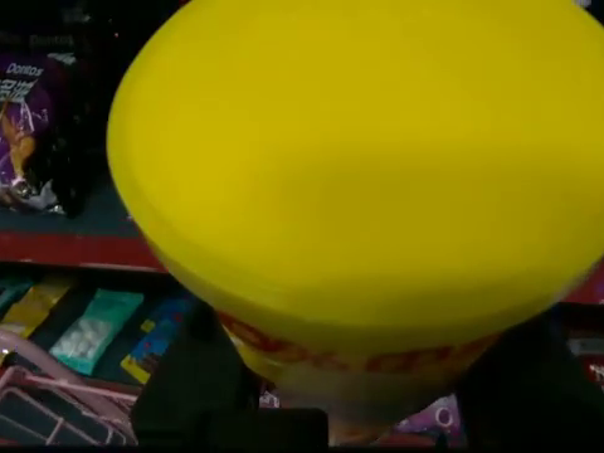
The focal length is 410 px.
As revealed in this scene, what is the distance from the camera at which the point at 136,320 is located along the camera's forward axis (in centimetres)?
98.7

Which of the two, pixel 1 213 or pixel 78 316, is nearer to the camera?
pixel 1 213

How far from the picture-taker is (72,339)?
0.915m

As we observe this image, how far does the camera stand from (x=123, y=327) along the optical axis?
988 millimetres

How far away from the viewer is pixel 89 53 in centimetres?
65.1

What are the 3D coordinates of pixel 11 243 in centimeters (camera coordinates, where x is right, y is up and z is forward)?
(-40.5, -2.4, 58.7)

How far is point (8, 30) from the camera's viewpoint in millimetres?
723

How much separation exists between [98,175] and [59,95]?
0.122 m

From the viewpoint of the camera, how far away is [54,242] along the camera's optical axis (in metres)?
0.556

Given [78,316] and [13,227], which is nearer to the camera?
[13,227]

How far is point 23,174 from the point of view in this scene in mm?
574

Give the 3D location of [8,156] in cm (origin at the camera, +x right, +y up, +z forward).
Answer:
(-40.6, 9.6, 58.4)

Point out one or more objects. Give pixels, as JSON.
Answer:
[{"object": "red can", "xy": [383, 176]}]

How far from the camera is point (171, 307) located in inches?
37.79

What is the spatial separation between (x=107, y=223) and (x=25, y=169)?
139mm

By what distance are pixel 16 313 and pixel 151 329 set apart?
0.382 m

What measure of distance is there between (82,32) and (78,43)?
2.1cm
